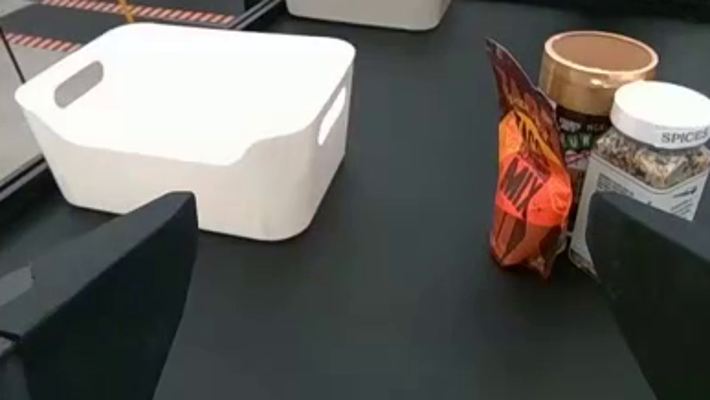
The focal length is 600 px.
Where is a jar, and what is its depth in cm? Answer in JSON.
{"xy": [650, 160], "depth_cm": 27.6}
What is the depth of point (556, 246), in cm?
31.8
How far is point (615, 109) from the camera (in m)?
0.284
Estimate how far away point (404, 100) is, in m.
0.516
